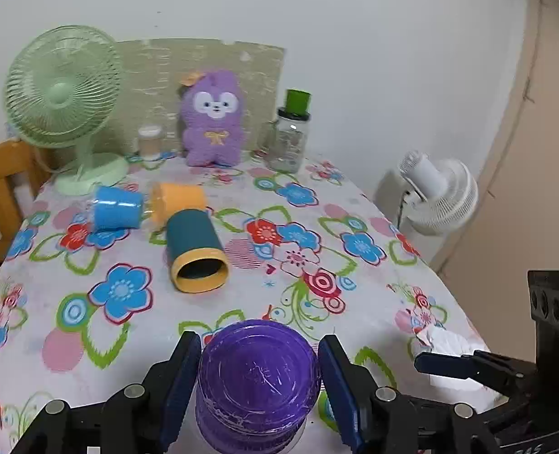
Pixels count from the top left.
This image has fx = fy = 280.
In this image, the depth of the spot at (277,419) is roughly 8.9 centimeters.
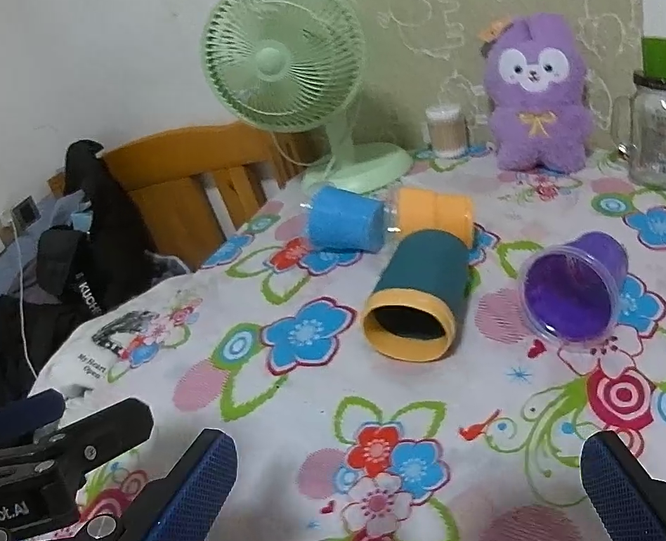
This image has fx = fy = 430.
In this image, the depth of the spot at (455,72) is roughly 59.4 centimeters.
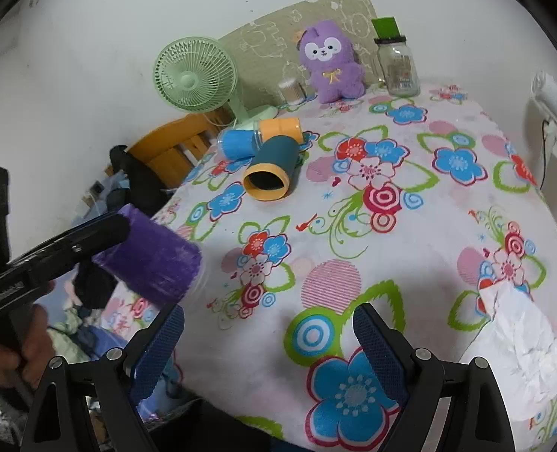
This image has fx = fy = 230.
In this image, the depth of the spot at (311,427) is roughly 12.8 centimeters.
